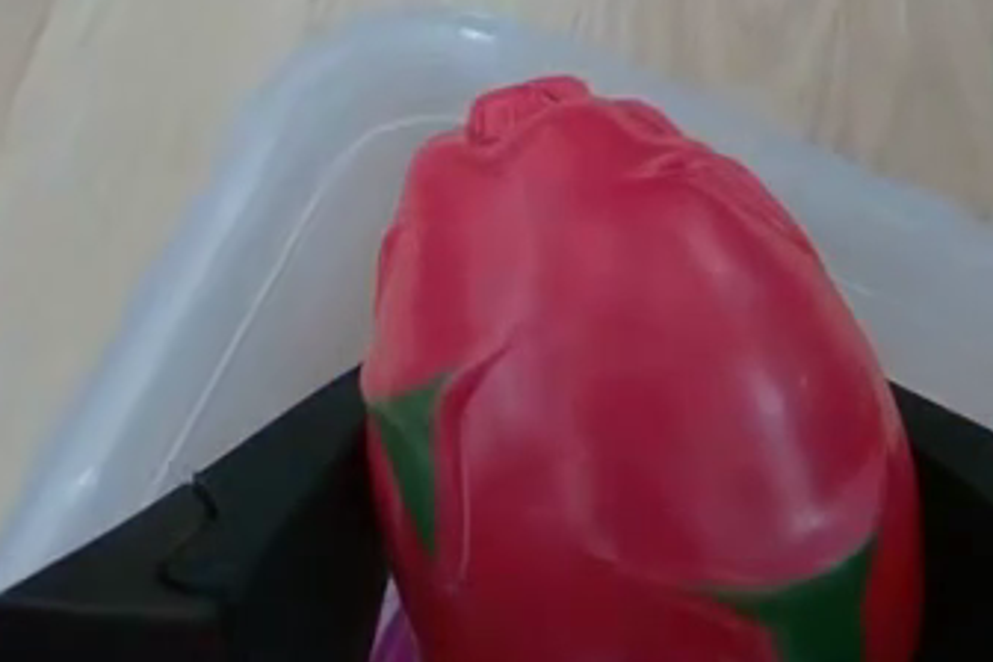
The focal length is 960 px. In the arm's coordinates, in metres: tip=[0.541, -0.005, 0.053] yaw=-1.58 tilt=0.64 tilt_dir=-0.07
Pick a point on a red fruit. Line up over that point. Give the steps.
Red fruit: pixel (630, 477)
Where the gripper would land: (618, 411)
Error right in the image ≈ -0.004 m
Error up in the image ≈ -0.009 m
Image right, in the arm's axes = (cos(yaw), sin(yaw)) = (cos(-1.58), sin(-1.58)) = (-0.009, -1.000)
Image up, in the arm's axes = (-sin(yaw), cos(yaw)) = (1.000, -0.009)
Move = error right * image right + error up * image up = -0.004 * (-0.009, -1.000) + (-0.009) * (1.000, -0.009) = (-0.009, 0.004) m
Target = tip + move = (0.541, -0.005) + (-0.009, 0.004) = (0.532, -0.001) m
Length of the move = sqrt((-0.009)^2 + 0.004^2) = 0.010 m
Lined up already (within 0.02 m)? 0.010 < 0.02, so yes
